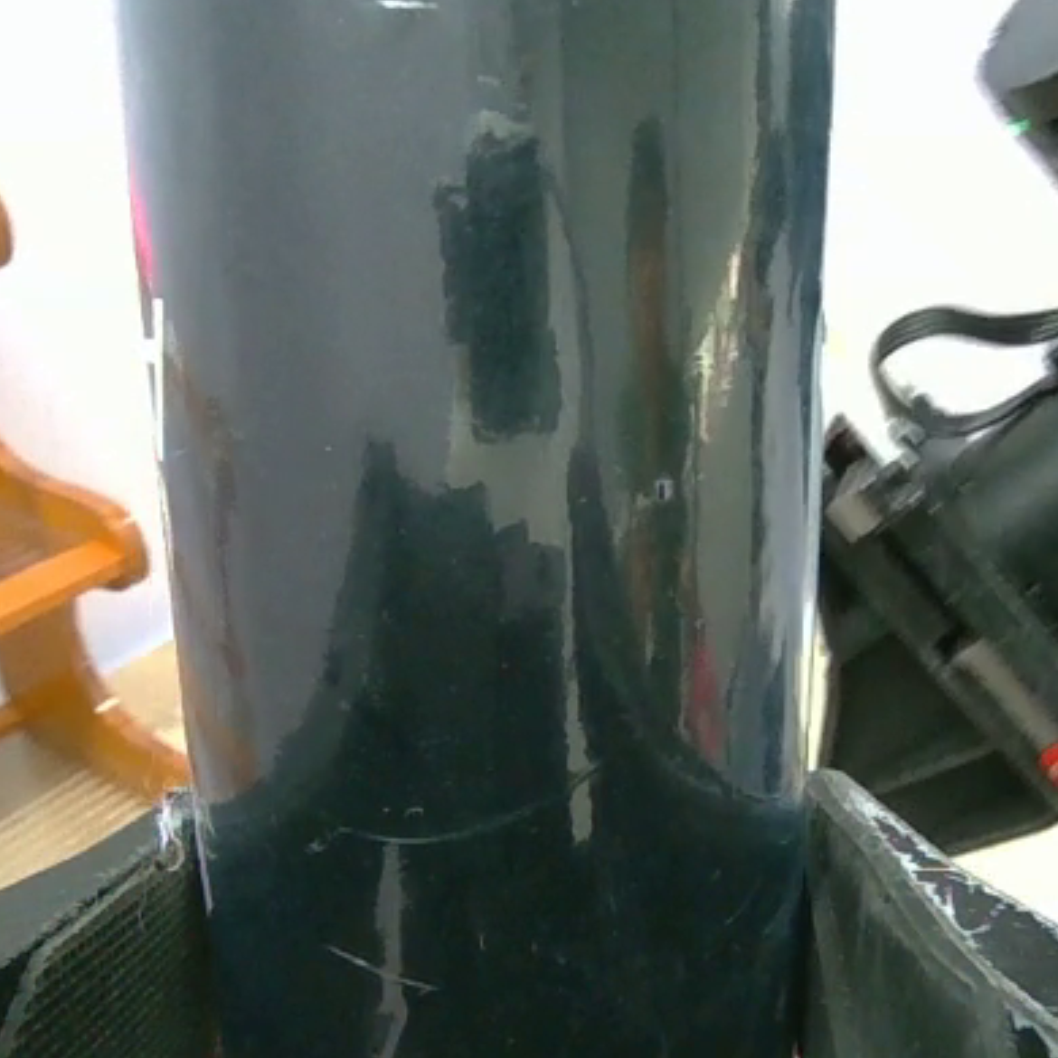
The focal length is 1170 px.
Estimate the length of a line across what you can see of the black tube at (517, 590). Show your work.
Real size ≈ 5.5 cm
Edges: (177, 590), (809, 590)
Apparent size = 809 - 177 = 632 px
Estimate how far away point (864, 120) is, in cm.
72.9
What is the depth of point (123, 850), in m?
0.113
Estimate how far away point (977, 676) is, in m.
0.251
